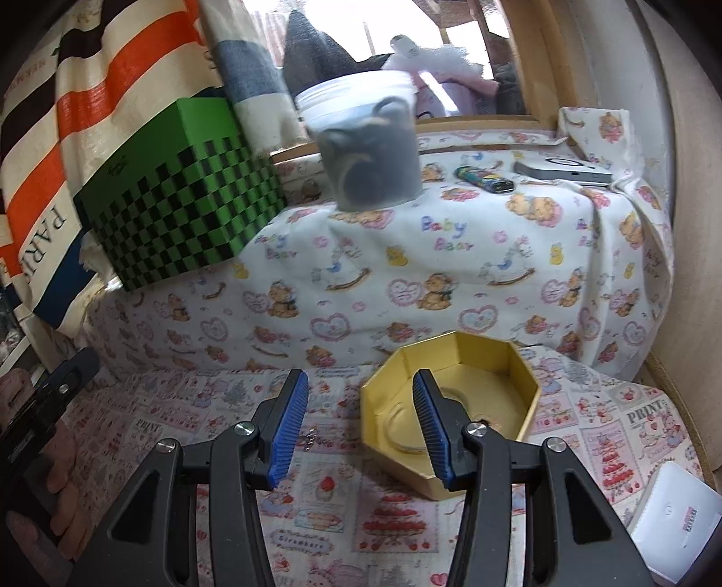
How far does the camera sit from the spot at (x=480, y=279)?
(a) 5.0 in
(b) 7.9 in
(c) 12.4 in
(b) 7.9 in
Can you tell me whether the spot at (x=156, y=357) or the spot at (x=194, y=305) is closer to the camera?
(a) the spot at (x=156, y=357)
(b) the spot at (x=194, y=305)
(b) the spot at (x=194, y=305)
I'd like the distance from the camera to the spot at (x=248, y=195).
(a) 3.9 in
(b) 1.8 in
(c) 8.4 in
(c) 8.4 in
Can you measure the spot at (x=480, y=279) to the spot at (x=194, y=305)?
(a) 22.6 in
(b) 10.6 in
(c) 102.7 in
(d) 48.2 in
(b) 10.6 in
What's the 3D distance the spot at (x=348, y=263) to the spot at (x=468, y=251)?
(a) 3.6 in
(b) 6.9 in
(a) 3.6 in
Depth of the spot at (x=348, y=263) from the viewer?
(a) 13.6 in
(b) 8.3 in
(b) 8.3 in
